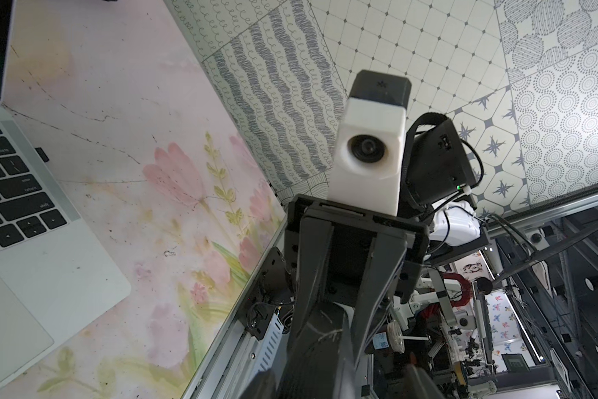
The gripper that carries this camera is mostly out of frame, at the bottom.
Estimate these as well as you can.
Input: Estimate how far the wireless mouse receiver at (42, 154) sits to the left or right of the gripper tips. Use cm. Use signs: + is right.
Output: -31.5
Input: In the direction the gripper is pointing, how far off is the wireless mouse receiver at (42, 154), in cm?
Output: 23.9
